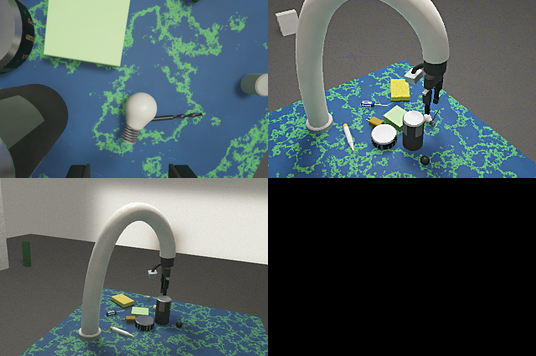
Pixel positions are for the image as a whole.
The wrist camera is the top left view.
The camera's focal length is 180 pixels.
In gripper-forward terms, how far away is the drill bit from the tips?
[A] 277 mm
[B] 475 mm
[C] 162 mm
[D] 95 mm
D

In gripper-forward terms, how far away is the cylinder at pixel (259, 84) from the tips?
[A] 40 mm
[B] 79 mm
B

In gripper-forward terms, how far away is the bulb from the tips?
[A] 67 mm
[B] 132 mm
A

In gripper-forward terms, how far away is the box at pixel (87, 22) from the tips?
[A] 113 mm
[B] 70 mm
B

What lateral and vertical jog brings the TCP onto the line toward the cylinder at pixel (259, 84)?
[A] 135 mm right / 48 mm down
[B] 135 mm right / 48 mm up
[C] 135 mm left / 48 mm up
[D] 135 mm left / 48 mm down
B

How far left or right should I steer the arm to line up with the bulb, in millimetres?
14 mm right

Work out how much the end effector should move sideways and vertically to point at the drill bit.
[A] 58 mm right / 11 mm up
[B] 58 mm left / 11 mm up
A

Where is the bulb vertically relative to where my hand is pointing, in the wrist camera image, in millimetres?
19 mm up

